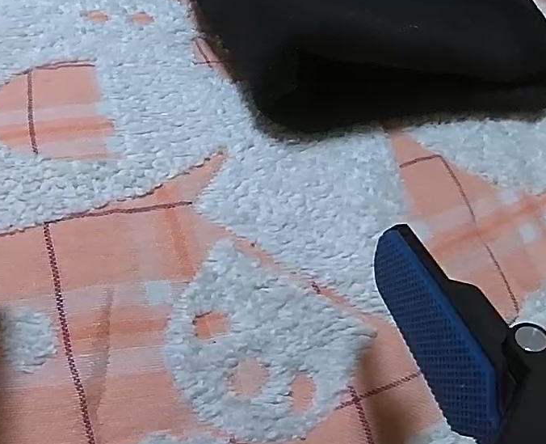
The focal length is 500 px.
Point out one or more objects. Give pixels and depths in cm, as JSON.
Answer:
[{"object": "orange-and-white fleece blanket", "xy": [27, 148], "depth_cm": 15.4}]

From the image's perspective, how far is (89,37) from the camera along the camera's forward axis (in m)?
0.196

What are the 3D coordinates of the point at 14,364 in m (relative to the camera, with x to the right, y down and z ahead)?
(-0.066, 0.042, 0.118)

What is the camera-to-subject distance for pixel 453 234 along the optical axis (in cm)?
18.7

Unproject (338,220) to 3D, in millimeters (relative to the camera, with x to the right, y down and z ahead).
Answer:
(23, 0, 174)

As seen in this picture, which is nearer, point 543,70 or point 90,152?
point 90,152

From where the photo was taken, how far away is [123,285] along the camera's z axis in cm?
14.0

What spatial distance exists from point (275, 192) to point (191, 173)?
3.0 centimetres

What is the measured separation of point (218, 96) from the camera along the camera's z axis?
19.4 cm

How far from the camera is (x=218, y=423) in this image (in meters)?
0.130

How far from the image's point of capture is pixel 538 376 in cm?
7.0

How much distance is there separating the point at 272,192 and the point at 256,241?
0.83 inches

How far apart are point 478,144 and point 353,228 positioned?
0.091 meters

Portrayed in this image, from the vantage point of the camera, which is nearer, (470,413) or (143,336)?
(470,413)

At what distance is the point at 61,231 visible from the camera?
142 millimetres

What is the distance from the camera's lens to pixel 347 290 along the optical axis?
16.2 centimetres

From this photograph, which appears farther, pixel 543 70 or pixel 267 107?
pixel 543 70
